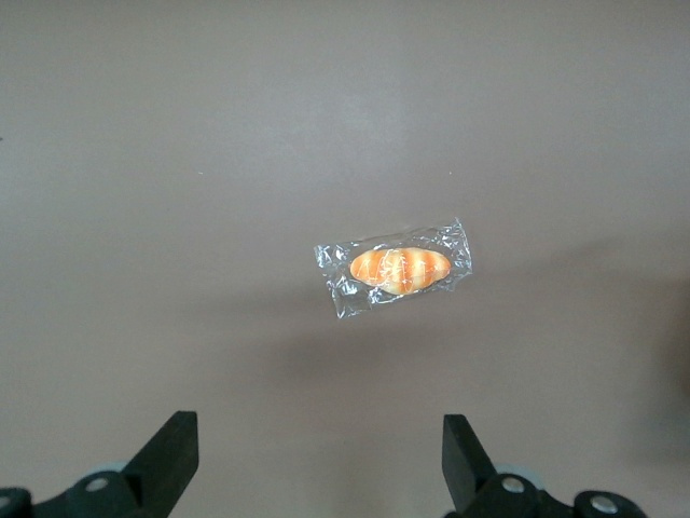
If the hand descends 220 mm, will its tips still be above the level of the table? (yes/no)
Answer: yes
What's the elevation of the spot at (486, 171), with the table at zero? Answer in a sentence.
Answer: Measured up from the table, the spot at (486, 171) is at 0 mm.
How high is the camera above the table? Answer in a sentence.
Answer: The camera is 563 mm above the table.
